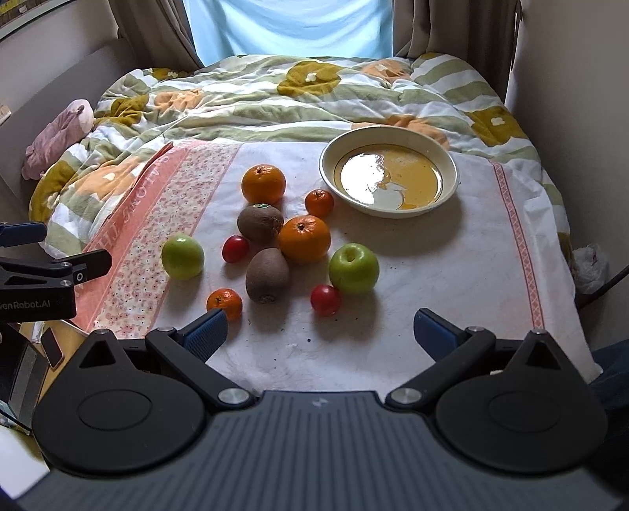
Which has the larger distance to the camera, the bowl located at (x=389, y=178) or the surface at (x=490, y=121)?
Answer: the surface at (x=490, y=121)
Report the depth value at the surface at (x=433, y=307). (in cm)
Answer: 29.8cm
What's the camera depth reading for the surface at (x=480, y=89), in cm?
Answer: 87.7cm
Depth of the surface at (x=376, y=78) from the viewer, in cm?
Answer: 94.3cm
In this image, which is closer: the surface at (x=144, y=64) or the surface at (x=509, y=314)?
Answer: the surface at (x=509, y=314)
